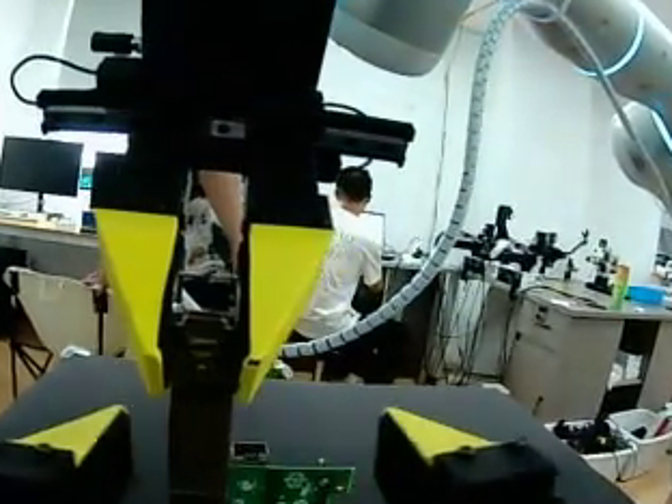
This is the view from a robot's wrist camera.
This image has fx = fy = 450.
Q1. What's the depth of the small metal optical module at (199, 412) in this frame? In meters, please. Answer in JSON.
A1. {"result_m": 0.114}

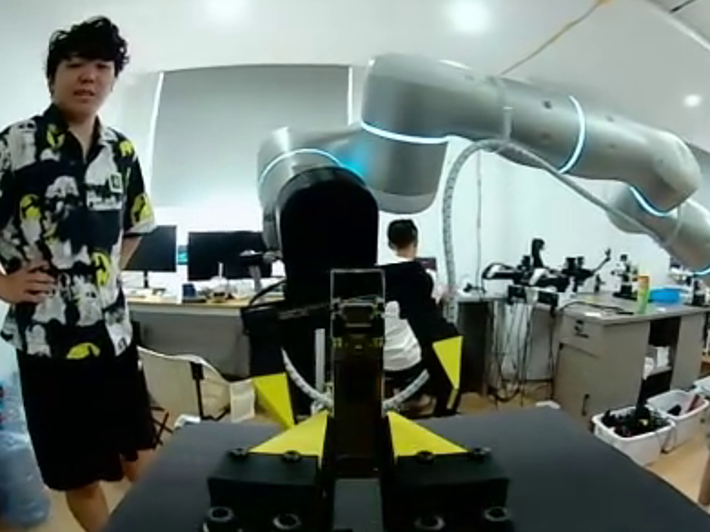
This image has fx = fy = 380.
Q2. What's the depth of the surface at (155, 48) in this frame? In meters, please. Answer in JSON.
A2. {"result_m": 2.310}

